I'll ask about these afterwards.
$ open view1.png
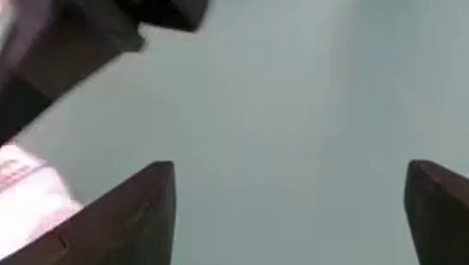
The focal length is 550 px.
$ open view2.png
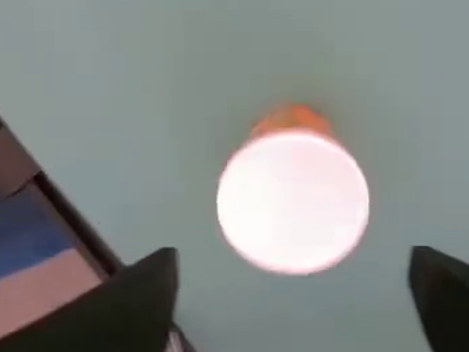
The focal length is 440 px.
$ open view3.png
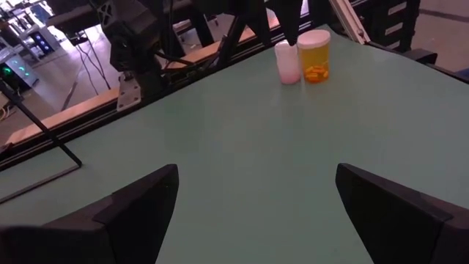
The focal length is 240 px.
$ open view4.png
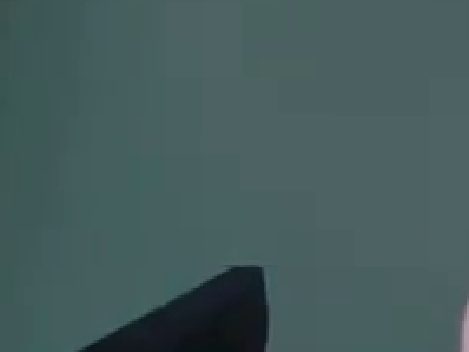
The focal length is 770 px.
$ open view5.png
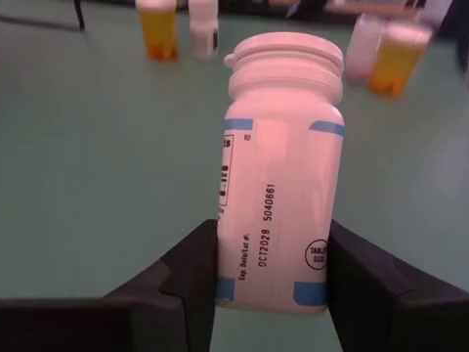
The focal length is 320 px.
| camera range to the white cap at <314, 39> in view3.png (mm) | 330 |
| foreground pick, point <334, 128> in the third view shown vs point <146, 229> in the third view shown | point <146, 229> in the third view shown |
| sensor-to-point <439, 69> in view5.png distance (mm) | 400 |
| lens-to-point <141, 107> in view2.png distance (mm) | 181 |
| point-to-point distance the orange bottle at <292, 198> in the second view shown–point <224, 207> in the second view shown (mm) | 19 |
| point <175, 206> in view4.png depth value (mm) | 243 |
